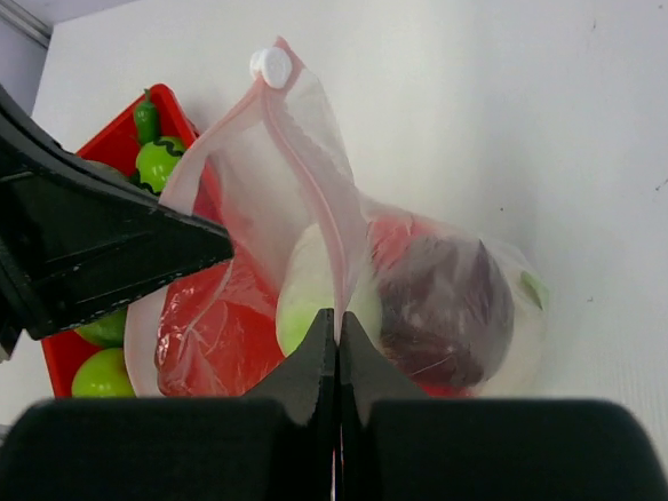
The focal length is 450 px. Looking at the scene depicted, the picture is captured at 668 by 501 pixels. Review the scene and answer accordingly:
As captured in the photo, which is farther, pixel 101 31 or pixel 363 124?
pixel 101 31

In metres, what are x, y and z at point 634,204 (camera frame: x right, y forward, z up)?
(0.281, 0.411, 0.043)

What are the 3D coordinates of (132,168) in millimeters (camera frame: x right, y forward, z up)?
(-284, 636, 115)

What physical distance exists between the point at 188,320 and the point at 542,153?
393mm

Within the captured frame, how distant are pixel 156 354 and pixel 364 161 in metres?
0.372

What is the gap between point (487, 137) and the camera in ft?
1.577

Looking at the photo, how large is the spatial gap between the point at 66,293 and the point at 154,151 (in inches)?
15.64

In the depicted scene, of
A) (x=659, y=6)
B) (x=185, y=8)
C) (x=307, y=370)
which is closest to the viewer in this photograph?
(x=307, y=370)

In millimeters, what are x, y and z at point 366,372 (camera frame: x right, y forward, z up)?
(7, 92, -25)

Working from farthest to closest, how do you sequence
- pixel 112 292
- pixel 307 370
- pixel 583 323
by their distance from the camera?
pixel 583 323, pixel 112 292, pixel 307 370

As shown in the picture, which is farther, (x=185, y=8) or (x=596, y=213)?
(x=185, y=8)

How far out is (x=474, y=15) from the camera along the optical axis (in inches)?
20.78

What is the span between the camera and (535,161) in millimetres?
455

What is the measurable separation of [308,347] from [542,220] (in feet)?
1.294

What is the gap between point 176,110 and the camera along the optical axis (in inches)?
21.84

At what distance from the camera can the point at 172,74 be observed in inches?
27.36

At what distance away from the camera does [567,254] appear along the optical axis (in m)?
0.421

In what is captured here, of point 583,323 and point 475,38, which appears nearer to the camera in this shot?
point 583,323

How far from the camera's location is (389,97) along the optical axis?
1.770 ft

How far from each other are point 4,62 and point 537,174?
2.974 ft

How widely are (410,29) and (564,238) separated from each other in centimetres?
31.9

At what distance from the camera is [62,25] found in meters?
0.843

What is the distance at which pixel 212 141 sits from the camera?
0.187 meters
